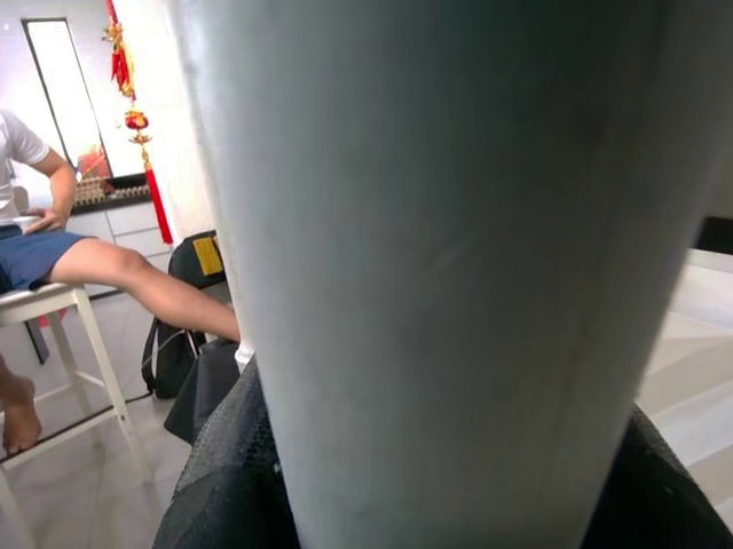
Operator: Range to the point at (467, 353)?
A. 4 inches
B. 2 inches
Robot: B.
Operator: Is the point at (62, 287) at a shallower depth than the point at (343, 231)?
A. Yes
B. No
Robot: B.
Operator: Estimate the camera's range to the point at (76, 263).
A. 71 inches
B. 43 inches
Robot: B.
